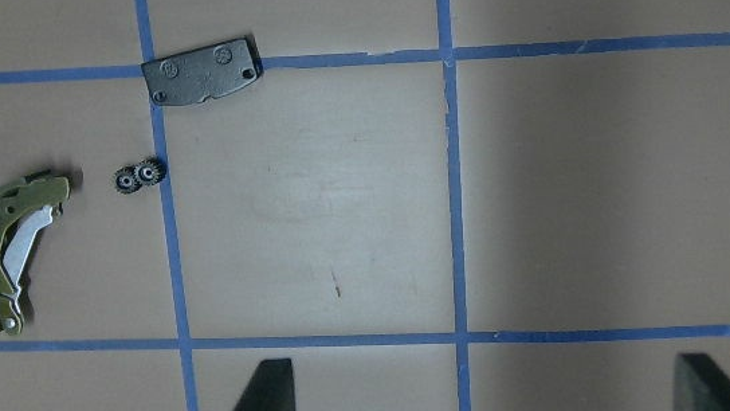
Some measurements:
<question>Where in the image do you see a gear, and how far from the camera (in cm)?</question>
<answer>(138, 175), 51 centimetres</answer>
